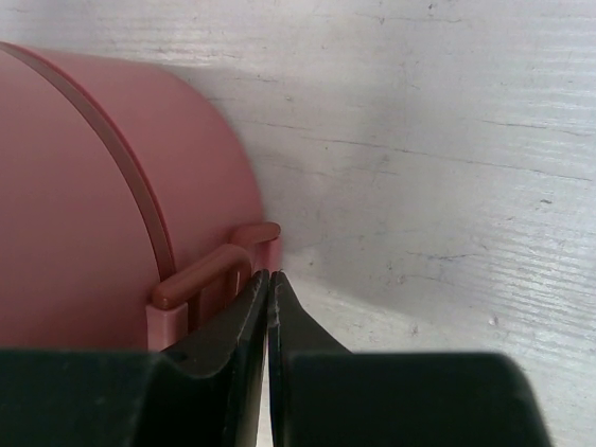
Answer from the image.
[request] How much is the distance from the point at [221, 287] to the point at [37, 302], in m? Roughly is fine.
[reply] 0.05 m
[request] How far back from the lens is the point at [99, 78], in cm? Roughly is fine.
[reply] 13 cm
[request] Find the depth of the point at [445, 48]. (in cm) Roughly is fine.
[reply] 14 cm
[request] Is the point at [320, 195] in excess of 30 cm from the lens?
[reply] No
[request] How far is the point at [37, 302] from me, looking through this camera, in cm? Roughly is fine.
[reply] 9 cm
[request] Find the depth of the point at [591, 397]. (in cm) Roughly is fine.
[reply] 15 cm
